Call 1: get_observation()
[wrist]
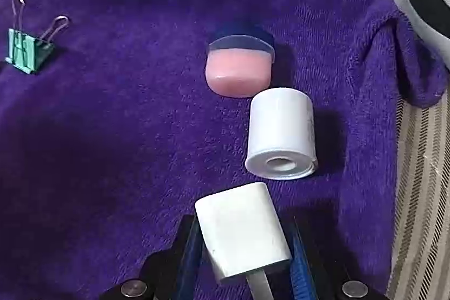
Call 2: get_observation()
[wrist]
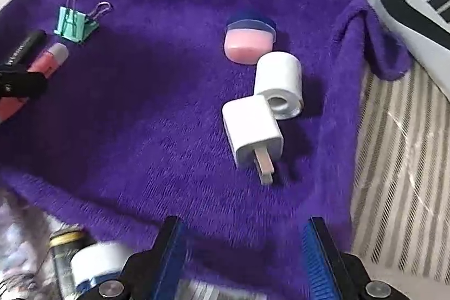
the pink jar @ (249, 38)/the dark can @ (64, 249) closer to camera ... The dark can
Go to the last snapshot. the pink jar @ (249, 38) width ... 0.036 m
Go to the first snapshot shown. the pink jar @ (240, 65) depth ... 0.162 m
